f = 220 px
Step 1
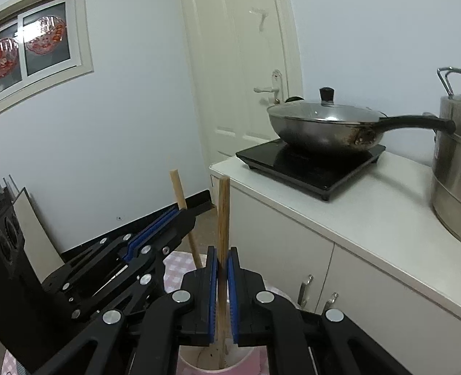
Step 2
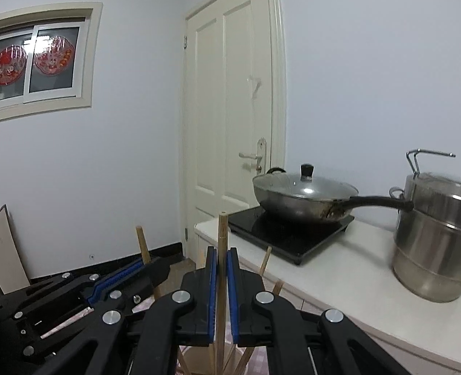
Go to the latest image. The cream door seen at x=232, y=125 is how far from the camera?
Somewhere near 47.3 in.

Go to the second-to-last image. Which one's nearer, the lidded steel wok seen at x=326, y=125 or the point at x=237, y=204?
The closer one is the lidded steel wok seen at x=326, y=125.

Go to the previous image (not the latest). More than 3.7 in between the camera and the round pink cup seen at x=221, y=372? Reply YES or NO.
YES

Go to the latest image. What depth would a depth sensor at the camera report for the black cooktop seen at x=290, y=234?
Approximately 21.3 in.

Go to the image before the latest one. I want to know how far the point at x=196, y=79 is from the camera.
Around 56.4 in.

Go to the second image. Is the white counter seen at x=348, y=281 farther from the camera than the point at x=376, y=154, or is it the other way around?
That's the point at x=376, y=154.

